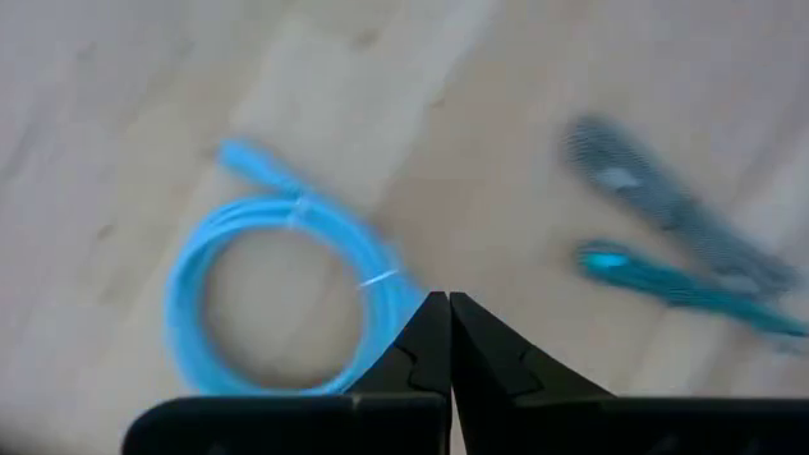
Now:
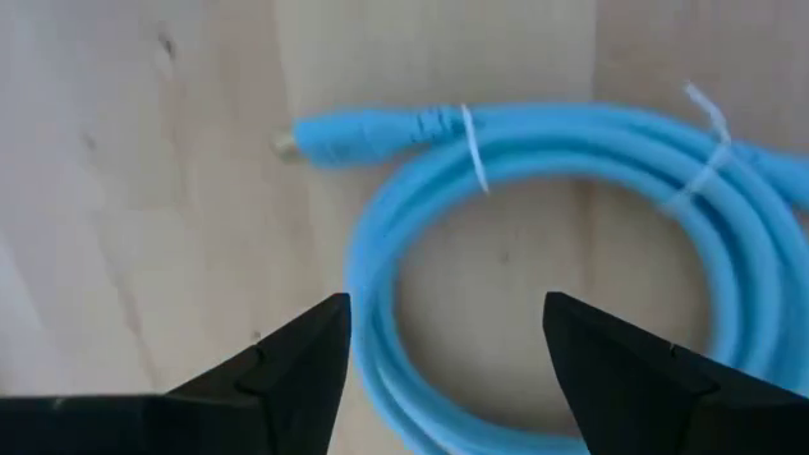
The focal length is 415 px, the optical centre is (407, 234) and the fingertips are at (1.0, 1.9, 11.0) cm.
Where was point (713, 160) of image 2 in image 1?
[380, 277]
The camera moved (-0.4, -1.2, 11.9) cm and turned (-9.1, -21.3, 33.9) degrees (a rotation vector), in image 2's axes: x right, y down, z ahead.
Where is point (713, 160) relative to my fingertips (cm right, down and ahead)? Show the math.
In image 1: (380, 277)
Lens distortion: small
With the camera's turn undone = (380, 277) rotated by (9.1, 21.3, -33.9) degrees = (540, 176)
Disparity in x = 540 - 713 = -173 px
Pixels from centre = 540 - 407 = 133 px
Depth = (focal length × move right - pixels from centre × move ahead) / disparity = (415 × (-0.4) - 133 × 11.9) / (-173) = (-166 - 1582.7) / (-173) = -1748.7 / (-173) = 10.1 cm
Right of the camera ≈ 7.6 cm
Down from the camera ≈ -1.8 cm
From the fingertips = (right, down, depth) - fingertips = (7.6, -1.8, 10.1) - (1.0, 1.9, 11.0) = (6.6, -3.7, -0.9) cm
Is that point where the fingertips would close? no
